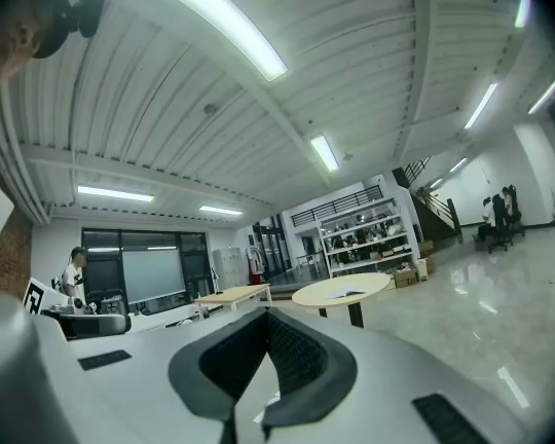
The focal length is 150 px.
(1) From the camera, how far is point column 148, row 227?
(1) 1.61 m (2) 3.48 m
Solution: (2) 3.48 m
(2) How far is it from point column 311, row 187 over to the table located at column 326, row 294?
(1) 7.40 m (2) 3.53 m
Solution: (2) 3.53 m
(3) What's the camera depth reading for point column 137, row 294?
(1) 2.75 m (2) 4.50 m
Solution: (1) 2.75 m
